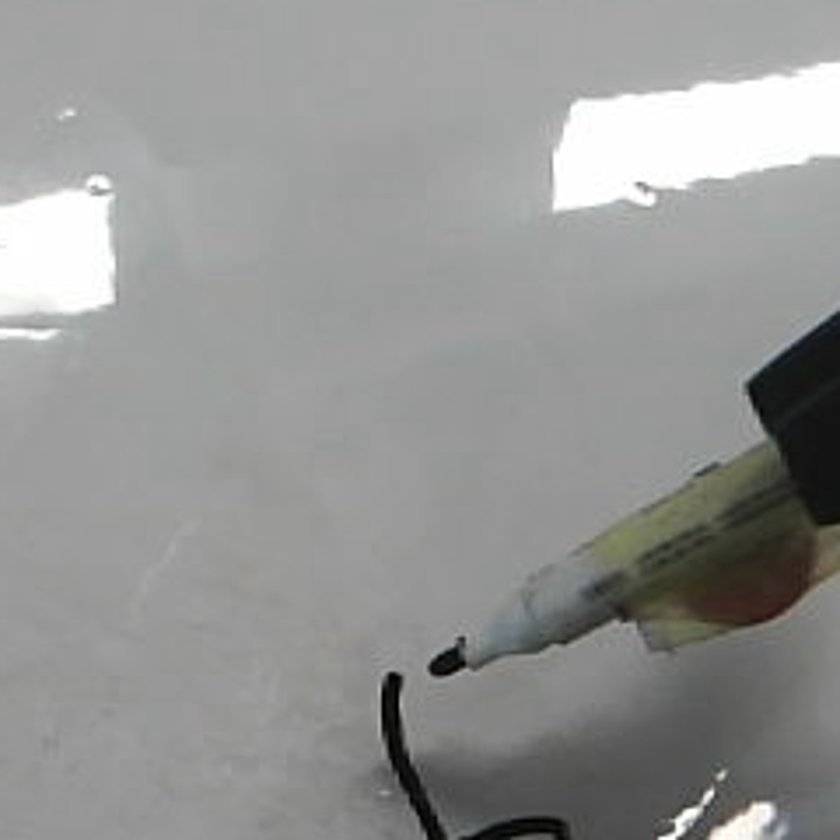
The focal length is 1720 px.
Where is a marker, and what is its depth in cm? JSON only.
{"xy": [729, 551], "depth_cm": 32.0}
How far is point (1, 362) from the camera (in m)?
0.34
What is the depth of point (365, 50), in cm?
41.0
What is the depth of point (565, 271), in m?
0.42
